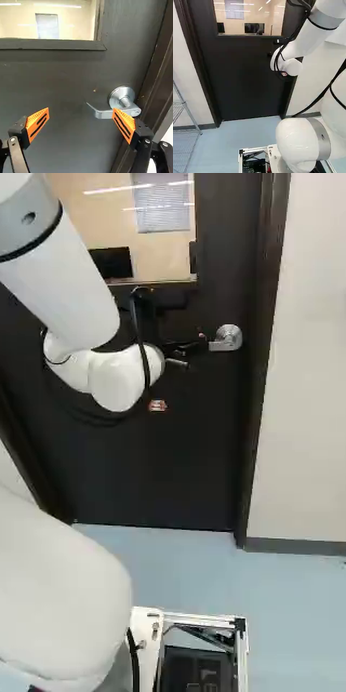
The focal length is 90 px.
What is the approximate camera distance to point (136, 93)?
300 mm

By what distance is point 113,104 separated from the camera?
28.7 centimetres

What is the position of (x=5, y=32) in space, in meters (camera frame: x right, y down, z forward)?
(-0.180, -0.122, 0.179)

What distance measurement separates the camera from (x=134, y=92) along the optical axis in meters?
0.297

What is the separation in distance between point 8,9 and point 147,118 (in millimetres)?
460

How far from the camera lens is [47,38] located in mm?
200

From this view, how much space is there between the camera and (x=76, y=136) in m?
0.323

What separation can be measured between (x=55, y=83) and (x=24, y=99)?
0.102 meters

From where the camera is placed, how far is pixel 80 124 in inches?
11.96

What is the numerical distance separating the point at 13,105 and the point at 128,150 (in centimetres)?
46.1

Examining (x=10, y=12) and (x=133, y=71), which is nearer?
(x=10, y=12)

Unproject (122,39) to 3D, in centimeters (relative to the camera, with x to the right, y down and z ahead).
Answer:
(8.7, -11.5, 22.7)

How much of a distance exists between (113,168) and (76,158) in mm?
248

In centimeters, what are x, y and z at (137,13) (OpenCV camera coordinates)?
(11.6, -16.5, 21.2)

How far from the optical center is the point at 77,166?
403mm

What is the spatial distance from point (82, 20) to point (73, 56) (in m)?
0.080

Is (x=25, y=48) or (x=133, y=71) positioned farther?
(x=133, y=71)

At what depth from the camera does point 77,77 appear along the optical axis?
23.8 cm

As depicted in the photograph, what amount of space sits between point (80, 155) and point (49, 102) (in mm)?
300

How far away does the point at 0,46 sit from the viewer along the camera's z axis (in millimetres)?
170

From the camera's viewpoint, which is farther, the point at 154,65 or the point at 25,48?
the point at 154,65
